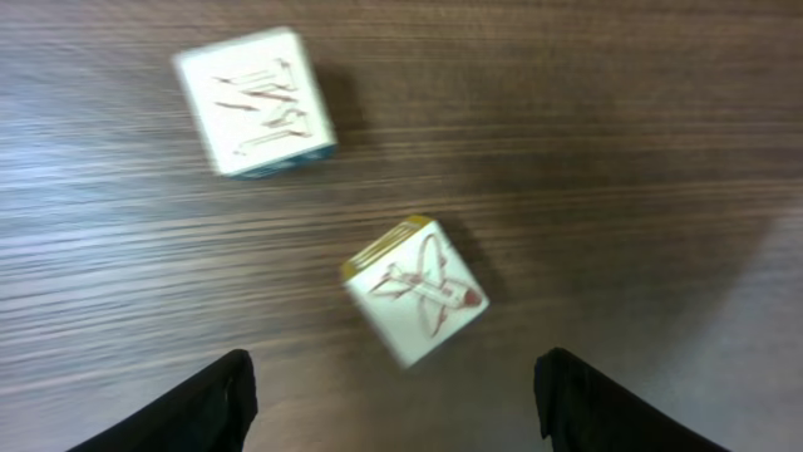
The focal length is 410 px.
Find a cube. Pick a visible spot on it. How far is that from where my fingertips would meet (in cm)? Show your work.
Where the fingertips would meet: pixel (398, 371), depth: about 9.5 cm
Cube: pixel (249, 86), depth: about 10.2 cm
Ahead = object depth - fingertip depth = 10.2 - 9.5 = 0.7 cm
Right of the fingertips: about -3.8 cm
Down from the fingertips: about -6.9 cm
Distance = sqrt(ahead^2 + right^2 + down^2) = sqrt(0.7^2 + (-3.8)^2 + (-6.9)^2) = 7.9 cm
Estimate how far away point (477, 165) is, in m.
0.146
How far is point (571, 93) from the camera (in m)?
0.152
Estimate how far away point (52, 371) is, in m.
0.124
